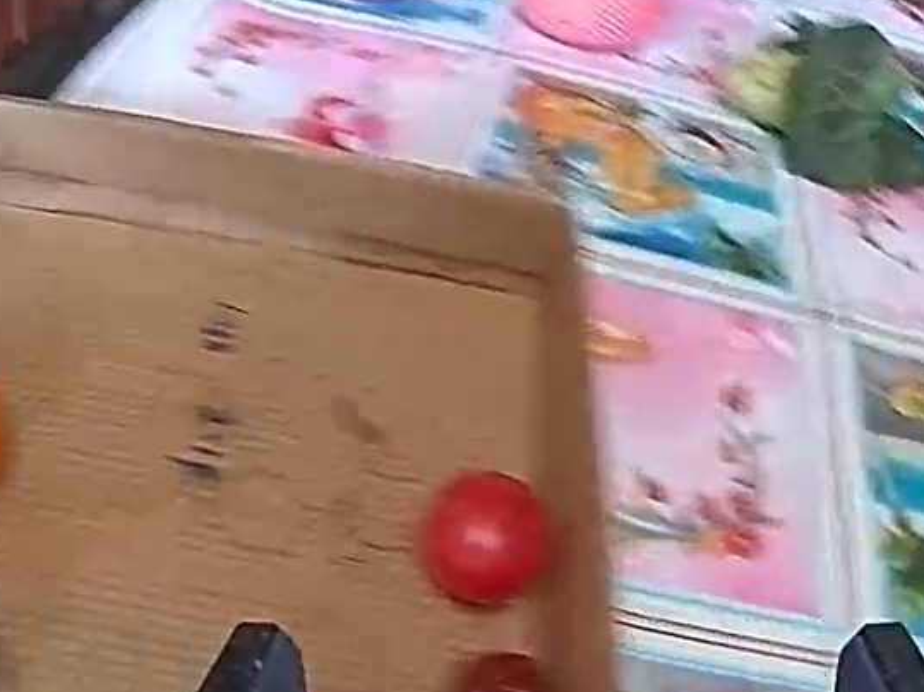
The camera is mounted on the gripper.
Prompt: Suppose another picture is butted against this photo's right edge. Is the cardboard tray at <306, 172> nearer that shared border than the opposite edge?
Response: No.

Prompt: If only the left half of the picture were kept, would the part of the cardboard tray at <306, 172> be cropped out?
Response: No.

